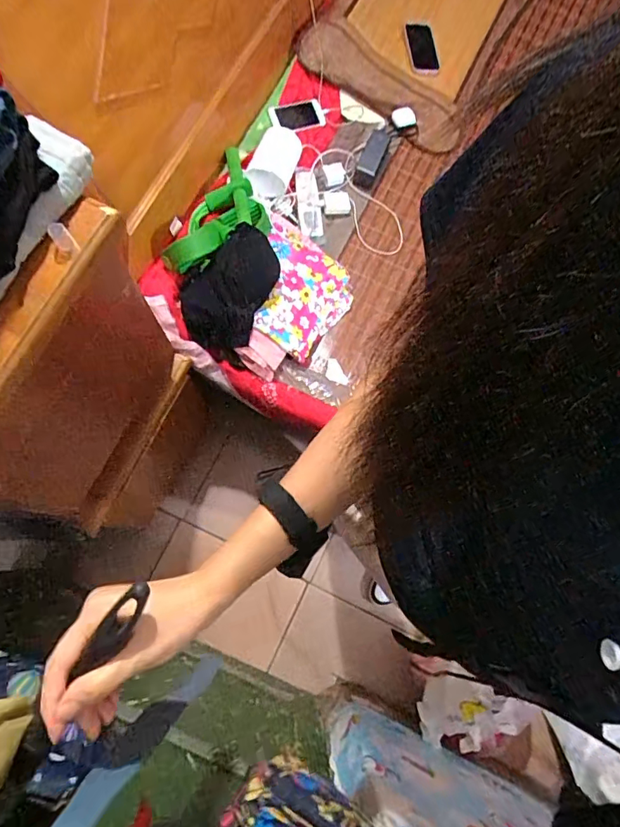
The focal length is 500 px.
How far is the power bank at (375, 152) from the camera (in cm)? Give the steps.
Edges: (384, 128), (365, 174)
Actual size ≈ 11.3 cm
Apparent size = √((384 − 365)² + (174 − 128)²) = 50 px
Distance from the camera = focal length × actual size / apparent size = 500 × 11.3 / 50 = 113.0 cm
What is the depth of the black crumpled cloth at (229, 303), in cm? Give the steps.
Edges: (254, 227), (201, 347)
Actual size ≈ 26.6 cm
Apparent size = √((254 − 201)² + (347 − 227)²) = 131 px
Distance from the camera = focal length × actual size / apparent size = 500 × 26.6 / 131 = 101.5 cm
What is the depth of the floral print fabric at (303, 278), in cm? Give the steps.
Edges: (268, 236), (351, 305)
Actual size ≈ 22.4 cm
Apparent size = √((351 − 268)² + (305 − 236)²) = 108 px
Distance from the camera = focal length × actual size / apparent size = 500 × 22.4 / 108 = 103.7 cm
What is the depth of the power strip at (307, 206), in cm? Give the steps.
Edges: (307, 170), (313, 241)
Actual size ≈ 15.5 cm
Apparent size = √((313 − 307)² + (241 − 170)²) = 71 px
Distance from the camera = focal length × actual size / apparent size = 500 × 15.5 / 71 = 109.2 cm
